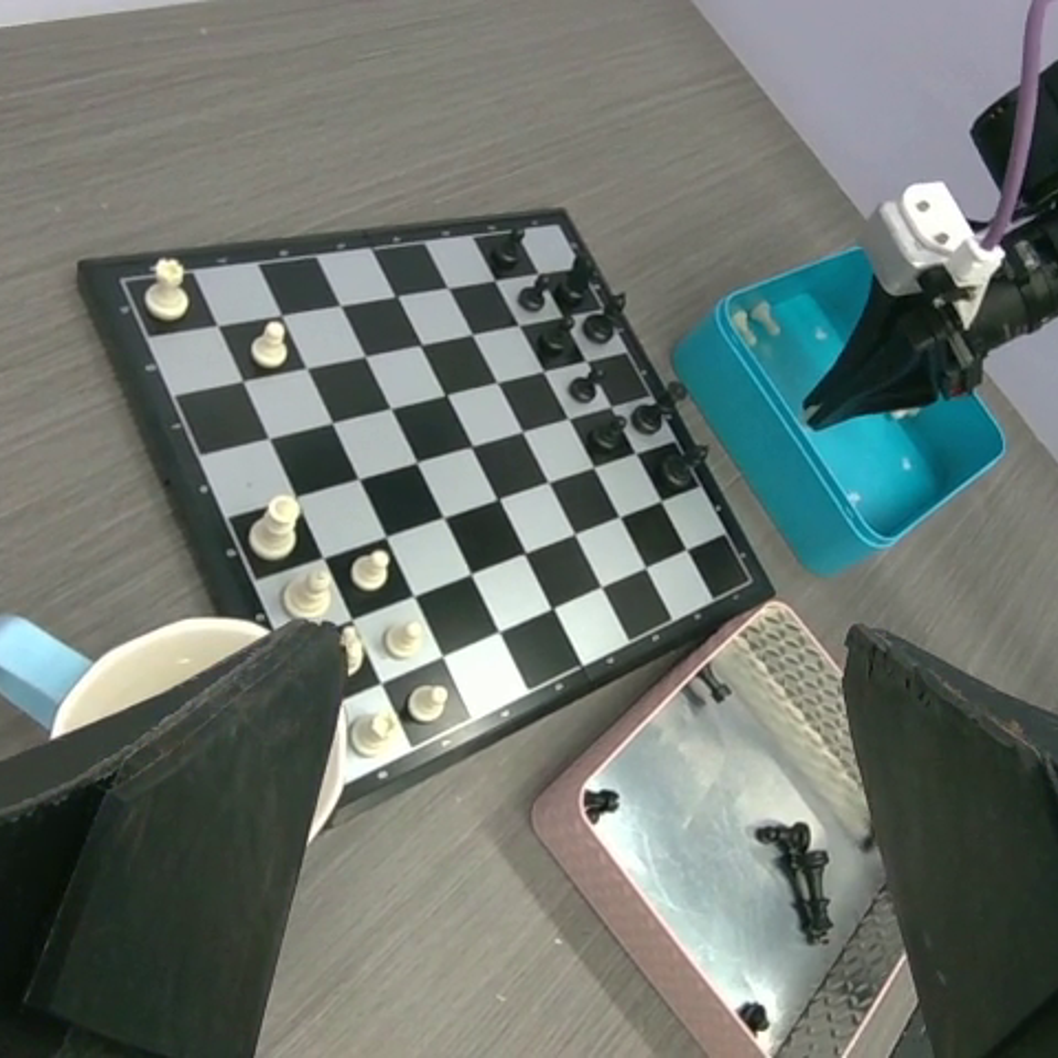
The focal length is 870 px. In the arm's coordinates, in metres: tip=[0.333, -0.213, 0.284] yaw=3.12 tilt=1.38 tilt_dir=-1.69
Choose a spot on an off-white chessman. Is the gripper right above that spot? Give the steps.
Off-white chessman: at (307, 596)
Spot straight below the gripper: (319, 842)
Error right in the image ≈ -0.023 m
Error up in the image ≈ 0.098 m
Image right, in the arm's axes = (cos(yaw), sin(yaw)) = (cos(3.12), sin(3.12)) = (-1.000, 0.022)
Image up, in the arm's axes = (-sin(yaw), cos(yaw)) = (-0.022, -1.000)
Move = error right × image right + error up × image up = -0.023 × (-1.000, 0.022) + 0.098 × (-0.022, -1.000) = (0.021, -0.099) m
New position = tip + move = (0.333, -0.213) + (0.021, -0.099) = (0.354, -0.312) m
Length of the move = √(0.021² + (-0.099)²) = 0.101 m
Lined up (within 0.02 m)? 0.101 ≥ 0.02, so no
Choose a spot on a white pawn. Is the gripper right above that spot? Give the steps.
White pawn: at (164, 298)
Spot straight below the gripper: (319, 842)
Error right in the image ≈ -0.109 m
Error up in the image ≈ 0.230 m
Image right, in the arm's axes = (cos(yaw), sin(yaw)) = (cos(3.12), sin(3.12)) = (-1.000, 0.022)
Image up, in the arm's axes = (-sin(yaw), cos(yaw)) = (-0.022, -1.000)
Move = error right × image right + error up × image up = -0.109 × (-1.000, 0.022) + 0.230 × (-0.022, -1.000) = (0.104, -0.232) m
New position = tip + move = (0.333, -0.213) + (0.104, -0.232) = (0.437, -0.445) m
Length of the move = √(0.104² + (-0.232)²) = 0.254 m
Lined up (within 0.02 m)? 0.254 ≥ 0.02, so no
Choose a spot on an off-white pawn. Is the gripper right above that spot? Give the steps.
Off-white pawn: at (267, 351)
Spot straight below the gripper: (319, 842)
Error right in the image ≈ -0.061 m
Error up in the image ≈ 0.216 m
Image right, in the arm's axes = (cos(yaw), sin(yaw)) = (cos(3.12), sin(3.12)) = (-1.000, 0.022)
Image up, in the arm's axes = (-sin(yaw), cos(yaw)) = (-0.022, -1.000)
Move = error right × image right + error up × image up = -0.061 × (-1.000, 0.022) + 0.216 × (-0.022, -1.000) = (0.056, -0.217) m
New position = tip + move = (0.333, -0.213) + (0.056, -0.217) = (0.389, -0.430) m
Length of the move = √(0.056² + (-0.217)²) = 0.224 m
Lined up (within 0.02 m)? 0.224 ≥ 0.02, so no
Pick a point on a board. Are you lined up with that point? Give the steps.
Board: at (424, 435)
Spot straight below the gripper: (319, 842)
Error right in the image ≈ 0.021 m
Error up in the image ≈ 0.196 m
Image right, in the arm's axes = (cos(yaw), sin(yaw)) = (cos(3.12), sin(3.12)) = (-1.000, 0.022)
Image up, in the arm's axes = (-sin(yaw), cos(yaw)) = (-0.022, -1.000)
Move = error right × image right + error up × image up = 0.021 × (-1.000, 0.022) + 0.196 × (-0.022, -1.000) = (-0.025, -0.196) m
New position = tip + move = (0.333, -0.213) + (-0.025, -0.196) = (0.308, -0.409) m
Length of the move = √((-0.025)² + (-0.196)²) = 0.198 m
Lined up (within 0.02 m)? 0.198 ≥ 0.02, so no
